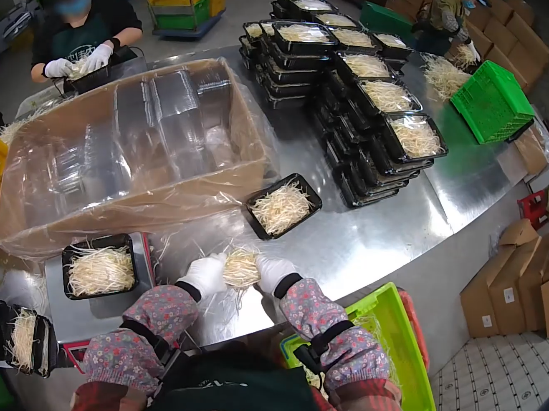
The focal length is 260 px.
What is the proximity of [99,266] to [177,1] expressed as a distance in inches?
100.72

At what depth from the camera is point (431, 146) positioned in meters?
0.512

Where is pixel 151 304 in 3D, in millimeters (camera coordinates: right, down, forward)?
(-195, 161, 357)

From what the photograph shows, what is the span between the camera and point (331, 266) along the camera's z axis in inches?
26.40

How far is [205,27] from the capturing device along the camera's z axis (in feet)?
7.307

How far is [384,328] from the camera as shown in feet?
2.657

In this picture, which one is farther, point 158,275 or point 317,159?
point 317,159

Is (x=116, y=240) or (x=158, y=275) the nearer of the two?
(x=116, y=240)

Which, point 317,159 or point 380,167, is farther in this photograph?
point 317,159

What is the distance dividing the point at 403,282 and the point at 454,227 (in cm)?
93.2

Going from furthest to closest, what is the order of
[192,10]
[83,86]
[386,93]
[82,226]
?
[192,10] > [83,86] > [386,93] > [82,226]

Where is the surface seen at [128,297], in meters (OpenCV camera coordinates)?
(-0.307, 0.199, 0.460)

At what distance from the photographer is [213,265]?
0.529 m

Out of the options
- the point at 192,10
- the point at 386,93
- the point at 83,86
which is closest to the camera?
the point at 386,93

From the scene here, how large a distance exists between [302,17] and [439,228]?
2.937ft

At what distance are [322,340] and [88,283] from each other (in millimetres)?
471

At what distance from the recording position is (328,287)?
0.641 m

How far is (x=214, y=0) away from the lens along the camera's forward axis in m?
2.150

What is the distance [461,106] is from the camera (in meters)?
1.141

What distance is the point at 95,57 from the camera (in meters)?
0.630

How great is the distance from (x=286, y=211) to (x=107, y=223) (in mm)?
435

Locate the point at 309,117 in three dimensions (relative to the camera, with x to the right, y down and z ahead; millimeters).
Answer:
(129, -313, 877)

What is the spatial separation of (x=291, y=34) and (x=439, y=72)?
1.164 meters
